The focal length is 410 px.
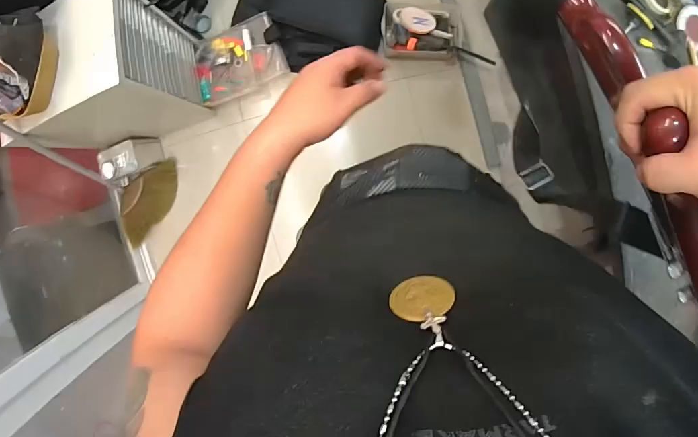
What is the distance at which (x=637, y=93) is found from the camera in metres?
0.22

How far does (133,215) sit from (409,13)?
3.934ft

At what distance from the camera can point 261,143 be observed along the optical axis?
1.311ft

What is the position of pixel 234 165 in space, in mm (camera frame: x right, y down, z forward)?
(-116, -52, 402)

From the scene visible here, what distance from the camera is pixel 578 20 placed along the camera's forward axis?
0.32 m

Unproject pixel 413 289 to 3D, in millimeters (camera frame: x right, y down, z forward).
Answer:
(45, 50, 283)

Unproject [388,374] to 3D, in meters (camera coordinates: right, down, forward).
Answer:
(0.019, 0.084, 0.210)

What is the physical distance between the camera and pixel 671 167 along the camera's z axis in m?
0.20

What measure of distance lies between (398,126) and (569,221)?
0.79 m

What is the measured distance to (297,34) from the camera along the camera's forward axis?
134.2 cm

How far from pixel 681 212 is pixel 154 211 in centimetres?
152.7

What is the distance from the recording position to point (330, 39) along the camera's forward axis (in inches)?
52.01

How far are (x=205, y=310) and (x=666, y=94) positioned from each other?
0.39 m

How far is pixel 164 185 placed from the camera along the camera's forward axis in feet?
4.71

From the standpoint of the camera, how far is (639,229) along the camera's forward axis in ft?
1.92

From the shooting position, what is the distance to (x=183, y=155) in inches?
57.80
